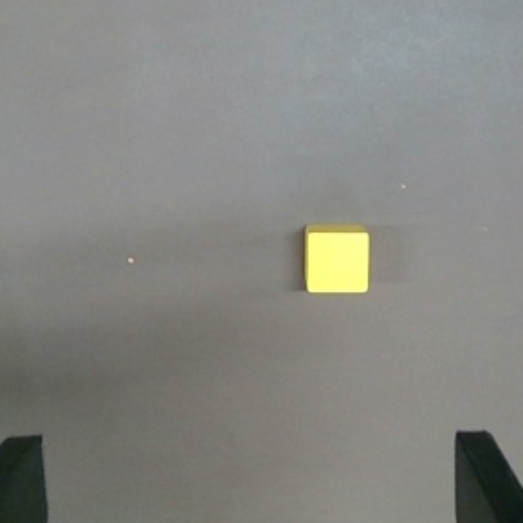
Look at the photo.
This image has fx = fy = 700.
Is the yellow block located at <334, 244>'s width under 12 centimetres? Yes
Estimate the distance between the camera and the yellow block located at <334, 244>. About 57.2 centimetres
